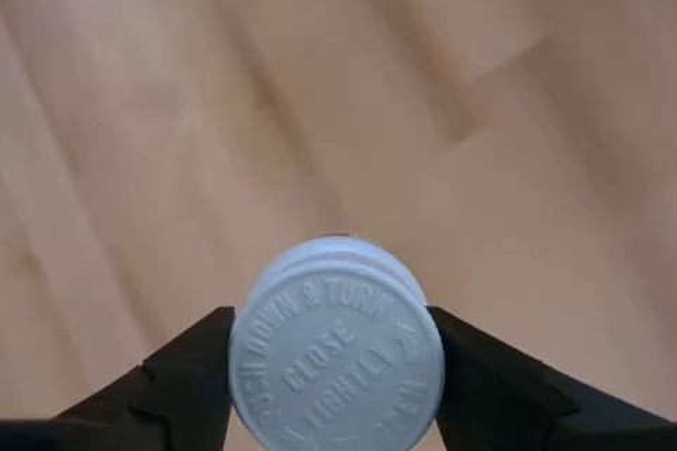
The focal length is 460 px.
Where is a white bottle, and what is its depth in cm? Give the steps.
Pixel: (335, 359)
Endpoints: (228, 356), (444, 356)
Size in the image = 444 - 228 = 216 px
Physical size: about 4.1 cm
Depth = focal length * physical size / size in the image = 460 * 4.1 / 216 = 8.7 cm
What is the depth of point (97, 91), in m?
0.282
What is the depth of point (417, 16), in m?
0.242
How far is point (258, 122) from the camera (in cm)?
26.0
